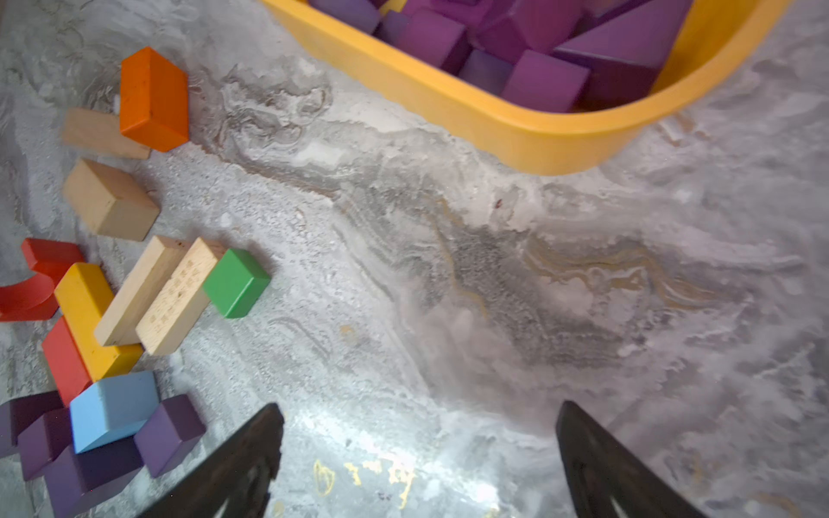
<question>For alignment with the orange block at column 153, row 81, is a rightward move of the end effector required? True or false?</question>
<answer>False.</answer>
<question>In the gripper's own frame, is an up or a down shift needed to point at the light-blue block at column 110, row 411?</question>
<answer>Down.</answer>
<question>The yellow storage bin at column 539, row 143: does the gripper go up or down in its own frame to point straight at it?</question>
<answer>Up.</answer>
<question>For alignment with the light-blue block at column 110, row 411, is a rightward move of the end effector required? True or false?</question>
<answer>False.</answer>
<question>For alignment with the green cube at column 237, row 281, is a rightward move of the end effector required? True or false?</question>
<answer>False.</answer>
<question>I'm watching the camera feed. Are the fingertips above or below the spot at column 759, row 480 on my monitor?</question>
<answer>Above.</answer>
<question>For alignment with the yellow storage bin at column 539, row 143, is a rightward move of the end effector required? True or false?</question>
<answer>True.</answer>
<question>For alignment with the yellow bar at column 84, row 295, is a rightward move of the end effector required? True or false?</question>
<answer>False.</answer>
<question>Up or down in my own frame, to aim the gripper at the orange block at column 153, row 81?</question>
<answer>Up.</answer>
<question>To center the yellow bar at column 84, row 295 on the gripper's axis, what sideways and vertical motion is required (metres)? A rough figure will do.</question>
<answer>Left 0.25 metres, down 0.03 metres.</answer>
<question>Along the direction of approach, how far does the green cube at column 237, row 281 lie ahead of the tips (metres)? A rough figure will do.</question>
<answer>0.09 metres.</answer>
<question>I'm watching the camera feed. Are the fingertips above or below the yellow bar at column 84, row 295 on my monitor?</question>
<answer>Below.</answer>
